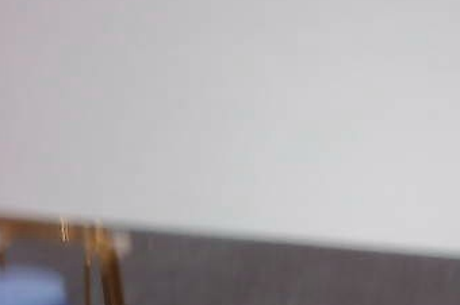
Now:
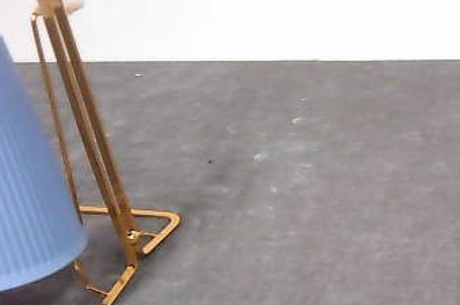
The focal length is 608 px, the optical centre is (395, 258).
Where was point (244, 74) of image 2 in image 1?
[247, 256]
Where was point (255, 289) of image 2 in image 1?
out of view
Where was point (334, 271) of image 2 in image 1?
out of view
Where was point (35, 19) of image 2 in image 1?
[92, 255]
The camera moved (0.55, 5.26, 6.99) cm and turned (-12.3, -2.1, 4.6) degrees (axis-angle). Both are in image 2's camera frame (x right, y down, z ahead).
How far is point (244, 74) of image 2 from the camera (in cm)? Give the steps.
Match in image 1: (247, 256)
Lens distortion: small
Without the rotation = (247, 256) rotated by (12.3, 2.1, -4.6) degrees = (263, 135)
Disparity in y = 135 - 74 = 61 px
Pixels from centre = 135 - 258 = -123 px
Depth = (focal length * move down - pixels from centre * move ahead) / disparity = (608 * 5.26 - (-123) * 6.99) / 61 = (3198.08 - (-859.77)) / 61 = 4057.85 / 61 = 66.5 cm
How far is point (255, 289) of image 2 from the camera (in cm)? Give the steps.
Match in image 1: out of view, so can't triangulate
Estimated depth: about 35.2 cm
